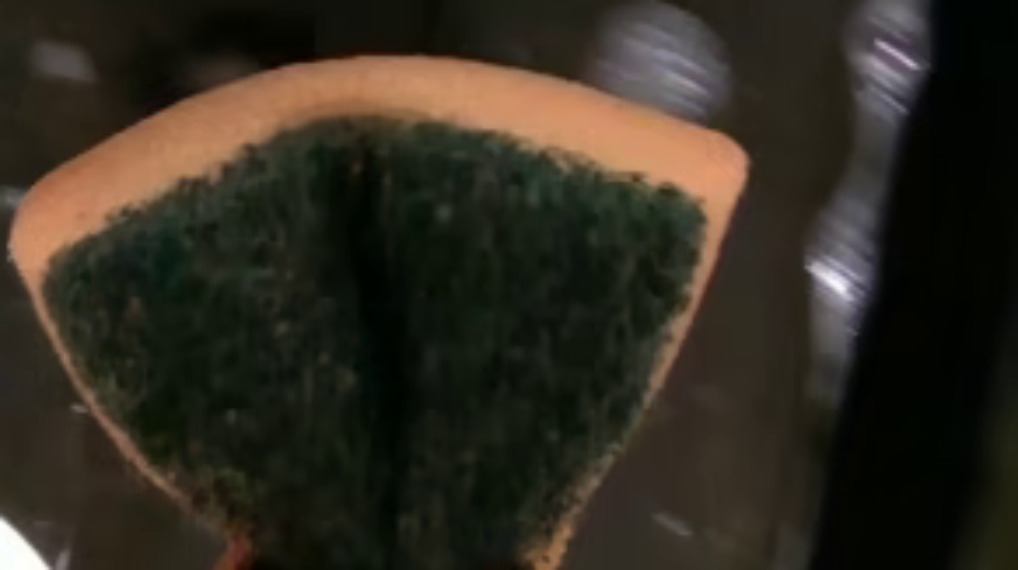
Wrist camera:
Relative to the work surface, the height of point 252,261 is 107 mm.
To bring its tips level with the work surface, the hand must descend 97 mm.
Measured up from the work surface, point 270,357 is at 110 mm.
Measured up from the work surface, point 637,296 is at 112 mm.
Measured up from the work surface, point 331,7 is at 0 mm.
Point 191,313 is 107 mm above the work surface.
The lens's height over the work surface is 189 mm.
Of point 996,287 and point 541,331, point 996,287 is lower.
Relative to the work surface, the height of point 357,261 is 109 mm.
